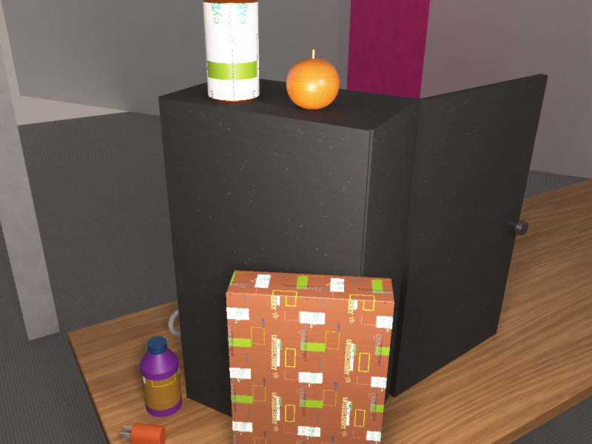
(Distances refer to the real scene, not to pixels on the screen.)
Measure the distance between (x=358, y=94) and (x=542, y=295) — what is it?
0.745 m

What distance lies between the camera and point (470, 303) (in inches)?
39.40

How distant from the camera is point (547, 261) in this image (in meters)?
1.383

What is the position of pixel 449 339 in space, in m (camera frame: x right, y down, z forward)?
(0.271, 0.207, 1.000)

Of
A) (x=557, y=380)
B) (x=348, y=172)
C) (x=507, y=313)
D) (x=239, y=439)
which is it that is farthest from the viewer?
(x=507, y=313)

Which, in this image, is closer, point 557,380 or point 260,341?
point 260,341

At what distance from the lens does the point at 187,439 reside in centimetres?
86.7

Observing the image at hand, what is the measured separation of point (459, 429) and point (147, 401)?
19.57 inches

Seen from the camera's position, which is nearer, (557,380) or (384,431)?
(384,431)

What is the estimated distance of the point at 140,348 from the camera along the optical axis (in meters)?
1.064

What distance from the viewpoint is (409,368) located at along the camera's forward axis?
0.948 m

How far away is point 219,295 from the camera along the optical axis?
817 mm

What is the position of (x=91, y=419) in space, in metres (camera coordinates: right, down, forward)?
(-0.639, 0.616, 1.768)

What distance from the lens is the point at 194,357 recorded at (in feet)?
2.948

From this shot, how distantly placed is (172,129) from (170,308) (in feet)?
1.788

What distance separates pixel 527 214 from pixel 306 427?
1.149 m

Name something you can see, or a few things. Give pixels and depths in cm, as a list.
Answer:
- bottle (160, 379): 87.7 cm
- can (231, 49): 67.6 cm
- plug (145, 434): 83.4 cm

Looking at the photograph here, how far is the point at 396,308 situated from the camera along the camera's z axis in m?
0.871
